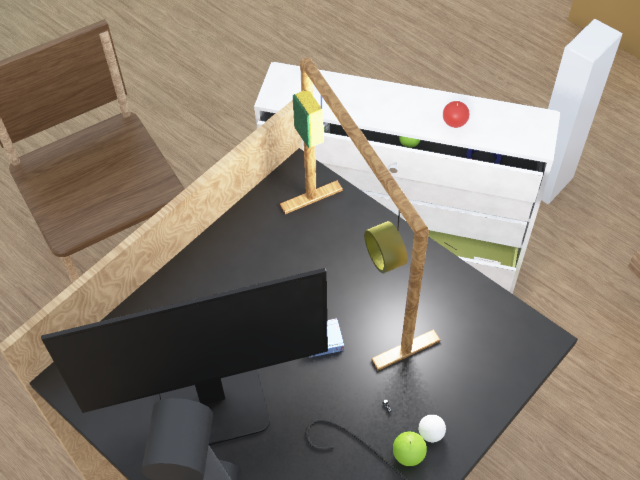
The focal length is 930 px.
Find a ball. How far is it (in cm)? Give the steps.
Pixel: (432, 428)
Edge pixels: (419, 428), (445, 428)
Size in pixels = 445 − 419 = 26 px
Real size ≈ 5.4 cm
Distance from the camera = focal length × real size ÷ size in pixels = 930 × 5.4 ÷ 26 = 193.2 cm
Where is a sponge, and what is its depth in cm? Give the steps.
Pixel: (308, 118)
Edge pixels: (306, 91), (310, 146)
Size in pixels = √((310 − 306)² + (146 − 91)²) = 55 px
Real size ≈ 12.0 cm
Distance from the camera = focal length × real size ÷ size in pixels = 930 × 12.0 ÷ 55 = 202.9 cm
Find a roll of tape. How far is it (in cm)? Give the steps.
Pixel: (385, 247)
Edge pixels: (377, 226), (394, 268)
Size in pixels = √((394 − 377)² + (268 − 226)²) = 45 px
Real size ≈ 8.8 cm
Distance from the camera = focal length × real size ÷ size in pixels = 930 × 8.8 ÷ 45 = 181.9 cm
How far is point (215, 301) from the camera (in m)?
1.665
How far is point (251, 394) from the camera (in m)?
2.028
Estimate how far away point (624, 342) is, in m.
3.059
